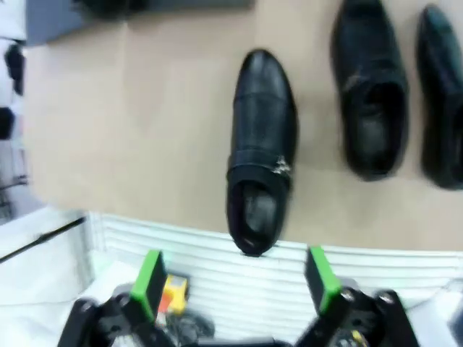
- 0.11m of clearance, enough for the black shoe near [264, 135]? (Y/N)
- Y.
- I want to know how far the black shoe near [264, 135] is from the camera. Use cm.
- About 31.1cm from the camera.
